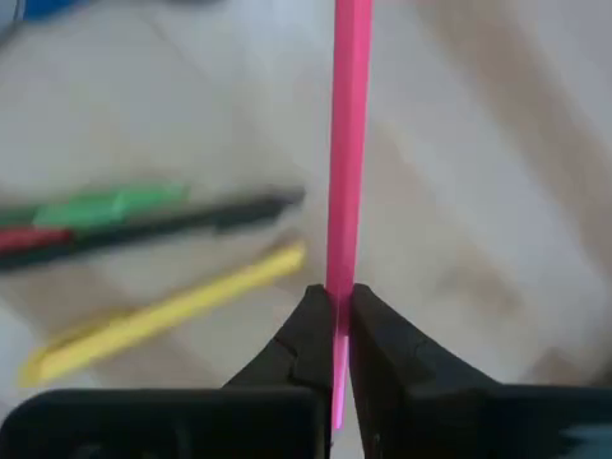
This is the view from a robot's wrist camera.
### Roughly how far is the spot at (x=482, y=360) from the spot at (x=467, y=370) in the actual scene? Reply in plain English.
Between the spot at (x=482, y=360) and the spot at (x=467, y=370), the distance is 0.189 m.

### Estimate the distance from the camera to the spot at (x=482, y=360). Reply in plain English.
From where the picture was taken, the spot at (x=482, y=360) is about 0.230 m away.

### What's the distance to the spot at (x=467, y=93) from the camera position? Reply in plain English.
The z-distance from the camera to the spot at (x=467, y=93) is 0.199 m.

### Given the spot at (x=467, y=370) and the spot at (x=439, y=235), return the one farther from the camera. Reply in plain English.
Between the spot at (x=467, y=370) and the spot at (x=439, y=235), the one lying at greater depth is the spot at (x=439, y=235).

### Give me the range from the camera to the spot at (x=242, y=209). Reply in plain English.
The distance between the lens and the spot at (x=242, y=209) is 0.187 m.

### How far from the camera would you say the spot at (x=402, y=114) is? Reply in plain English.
From where the picture was taken, the spot at (x=402, y=114) is about 0.195 m away.

